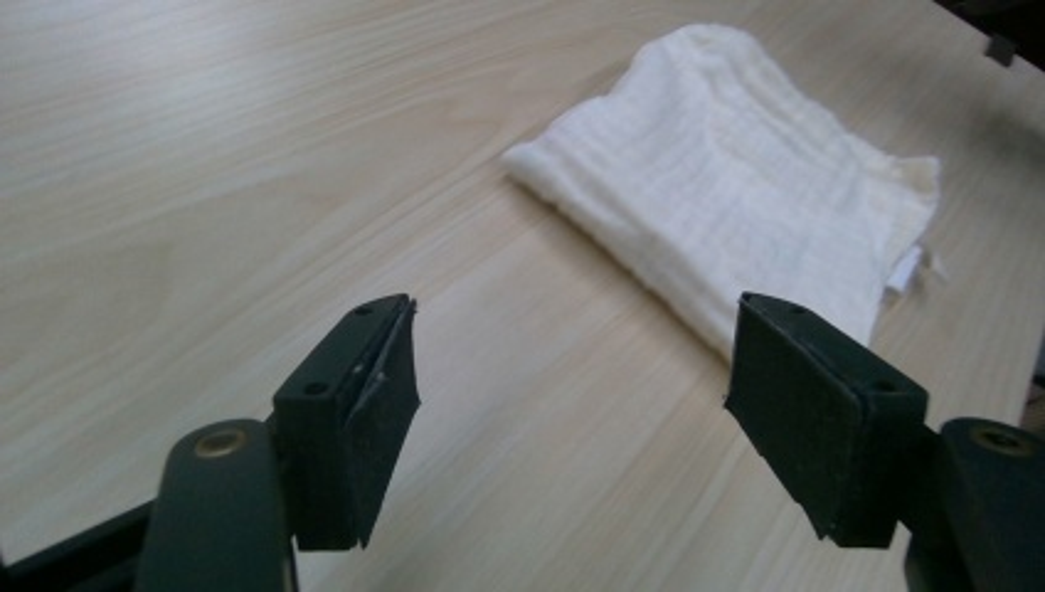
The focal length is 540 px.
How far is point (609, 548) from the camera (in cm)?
15.4
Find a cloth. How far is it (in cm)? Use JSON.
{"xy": [740, 196], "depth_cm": 22.4}
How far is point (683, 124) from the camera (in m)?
0.229
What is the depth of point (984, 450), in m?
0.062
